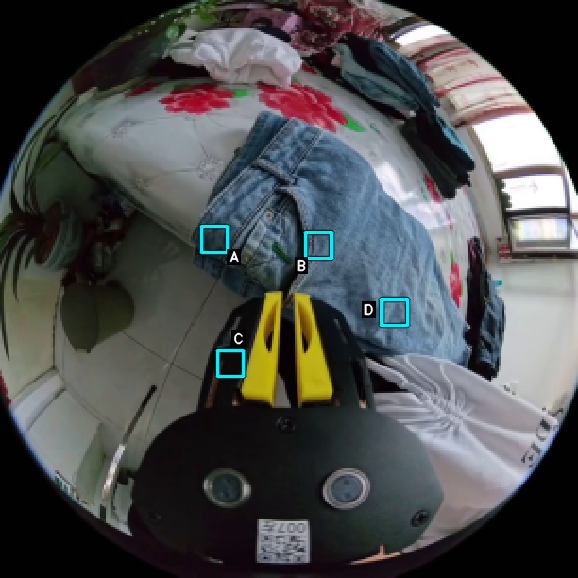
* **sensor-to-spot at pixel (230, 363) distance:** 71 mm
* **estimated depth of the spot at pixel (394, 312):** 285 mm
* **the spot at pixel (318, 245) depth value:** 204 mm
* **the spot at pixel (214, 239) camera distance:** 180 mm
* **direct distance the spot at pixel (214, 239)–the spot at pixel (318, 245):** 125 mm
